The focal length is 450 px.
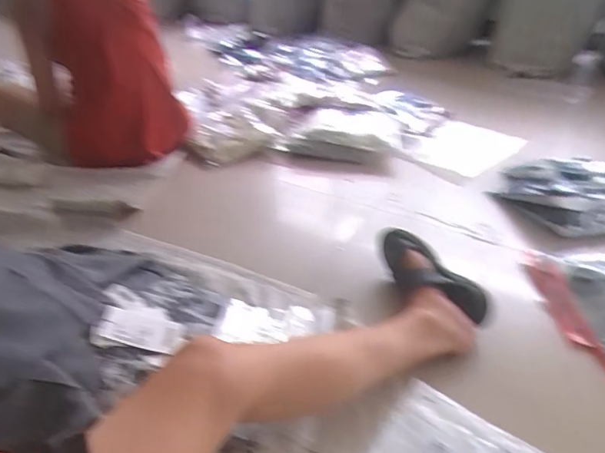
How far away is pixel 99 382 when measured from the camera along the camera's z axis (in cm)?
64.5

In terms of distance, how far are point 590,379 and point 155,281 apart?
854 millimetres

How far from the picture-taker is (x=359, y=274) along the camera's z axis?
1797 mm

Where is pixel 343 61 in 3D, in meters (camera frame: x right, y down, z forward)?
(0.234, -0.946, 2.566)

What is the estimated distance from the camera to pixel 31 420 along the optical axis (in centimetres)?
58.2

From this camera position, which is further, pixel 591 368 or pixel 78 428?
pixel 591 368

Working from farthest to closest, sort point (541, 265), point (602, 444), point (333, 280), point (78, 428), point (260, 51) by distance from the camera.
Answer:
point (260, 51) > point (333, 280) > point (541, 265) > point (602, 444) > point (78, 428)

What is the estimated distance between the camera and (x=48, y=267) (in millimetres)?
804

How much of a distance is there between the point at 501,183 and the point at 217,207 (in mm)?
929

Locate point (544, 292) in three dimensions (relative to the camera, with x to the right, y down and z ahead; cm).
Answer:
(55.1, 14.9, 101.1)

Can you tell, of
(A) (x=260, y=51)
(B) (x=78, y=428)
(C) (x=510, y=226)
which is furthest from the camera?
(A) (x=260, y=51)

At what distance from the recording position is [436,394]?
30.14 inches

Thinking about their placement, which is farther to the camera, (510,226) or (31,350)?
(510,226)

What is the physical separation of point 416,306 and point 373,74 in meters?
2.102

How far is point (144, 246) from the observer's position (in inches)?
41.68

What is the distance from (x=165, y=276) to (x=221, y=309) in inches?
5.23

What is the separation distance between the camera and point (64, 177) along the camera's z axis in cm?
126.6

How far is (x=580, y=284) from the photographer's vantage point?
3.213 feet

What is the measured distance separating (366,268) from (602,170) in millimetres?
848

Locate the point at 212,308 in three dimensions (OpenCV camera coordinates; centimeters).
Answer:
(-17.8, 16.3, 90.1)

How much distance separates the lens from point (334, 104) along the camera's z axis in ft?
5.237

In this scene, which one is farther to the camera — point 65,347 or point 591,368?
point 591,368

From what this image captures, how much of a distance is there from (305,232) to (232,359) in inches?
42.29
